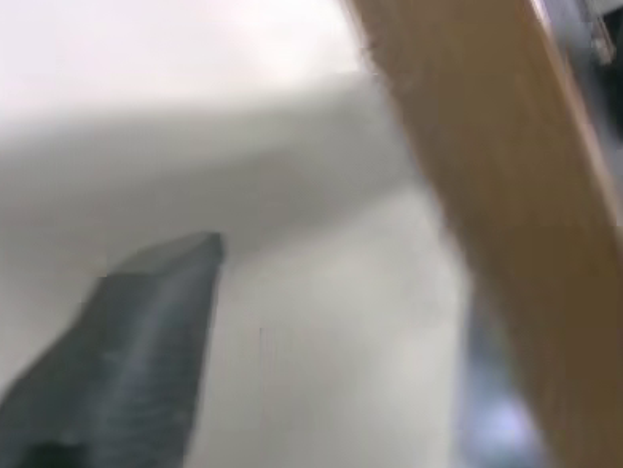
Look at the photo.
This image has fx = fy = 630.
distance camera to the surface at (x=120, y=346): 0.064 metres
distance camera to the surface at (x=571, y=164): 0.082 metres
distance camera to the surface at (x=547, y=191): 0.084 metres
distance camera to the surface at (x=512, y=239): 0.088 metres
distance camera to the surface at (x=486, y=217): 0.088 metres
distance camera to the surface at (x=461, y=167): 0.087 metres
